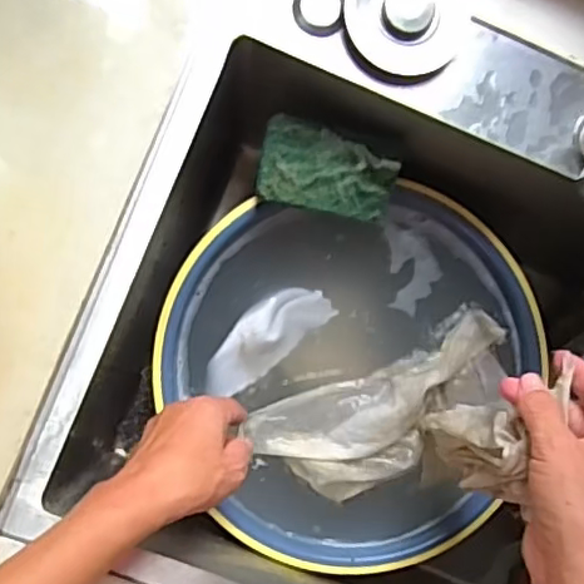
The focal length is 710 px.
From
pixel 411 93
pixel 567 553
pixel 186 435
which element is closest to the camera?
pixel 567 553

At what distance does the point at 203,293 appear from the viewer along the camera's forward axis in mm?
596

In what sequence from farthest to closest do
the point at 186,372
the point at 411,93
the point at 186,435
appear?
the point at 186,372
the point at 411,93
the point at 186,435

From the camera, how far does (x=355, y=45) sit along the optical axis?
0.504 meters

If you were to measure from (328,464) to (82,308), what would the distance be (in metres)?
0.247

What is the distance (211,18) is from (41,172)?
15.8 cm

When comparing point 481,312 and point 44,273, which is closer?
point 44,273

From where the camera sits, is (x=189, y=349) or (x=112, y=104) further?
(x=189, y=349)

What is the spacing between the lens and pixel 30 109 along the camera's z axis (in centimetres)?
48.6

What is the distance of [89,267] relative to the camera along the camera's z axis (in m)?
0.479

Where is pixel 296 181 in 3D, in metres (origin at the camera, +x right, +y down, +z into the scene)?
(0.003, -0.086, 0.563)

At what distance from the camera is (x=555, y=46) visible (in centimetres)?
53.3

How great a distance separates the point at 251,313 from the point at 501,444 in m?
0.250

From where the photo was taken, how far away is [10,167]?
0.478 metres

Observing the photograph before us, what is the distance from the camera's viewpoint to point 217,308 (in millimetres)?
602

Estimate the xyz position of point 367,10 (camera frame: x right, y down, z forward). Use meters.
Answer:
(0.052, -0.192, 0.503)

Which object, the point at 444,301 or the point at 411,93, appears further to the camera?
the point at 444,301

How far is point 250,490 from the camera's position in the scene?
1.941ft

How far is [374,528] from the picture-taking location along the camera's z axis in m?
0.603

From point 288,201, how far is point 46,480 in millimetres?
273

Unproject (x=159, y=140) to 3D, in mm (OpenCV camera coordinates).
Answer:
(-91, -103, 495)

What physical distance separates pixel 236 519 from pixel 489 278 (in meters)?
0.297

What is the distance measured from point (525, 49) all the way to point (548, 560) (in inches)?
14.04
